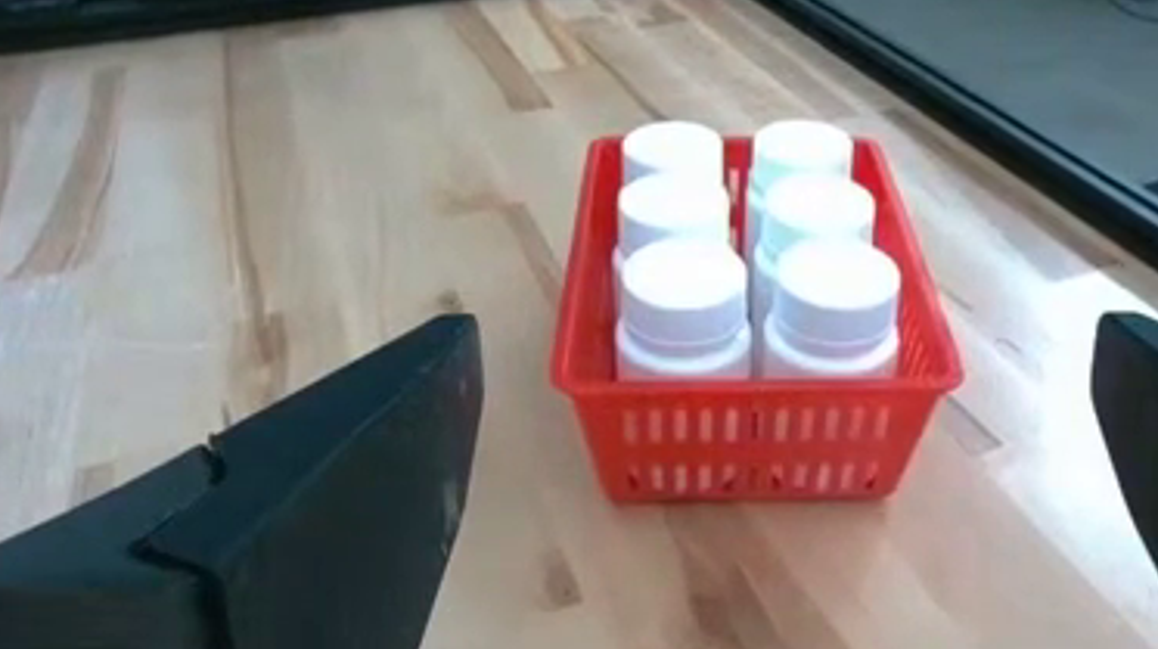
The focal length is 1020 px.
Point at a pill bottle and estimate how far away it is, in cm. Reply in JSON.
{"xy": [672, 203], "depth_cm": 32.2}
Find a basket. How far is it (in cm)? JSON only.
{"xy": [693, 439], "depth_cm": 29.1}
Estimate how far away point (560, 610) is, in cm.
27.5
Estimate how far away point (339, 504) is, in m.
0.074
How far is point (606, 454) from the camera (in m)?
0.295
